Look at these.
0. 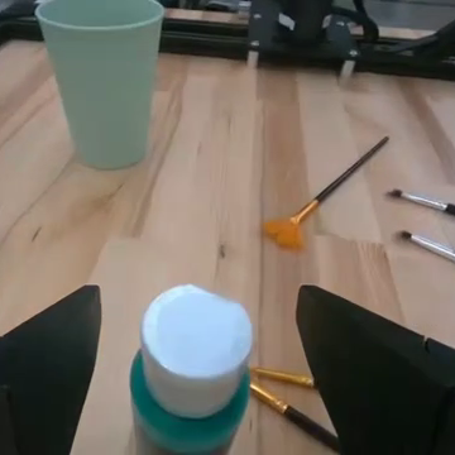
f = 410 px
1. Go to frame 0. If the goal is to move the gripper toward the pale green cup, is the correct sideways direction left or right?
Left
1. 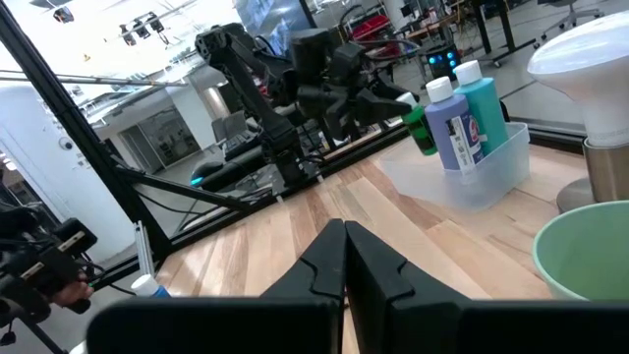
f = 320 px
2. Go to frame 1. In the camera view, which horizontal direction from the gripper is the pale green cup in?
Right
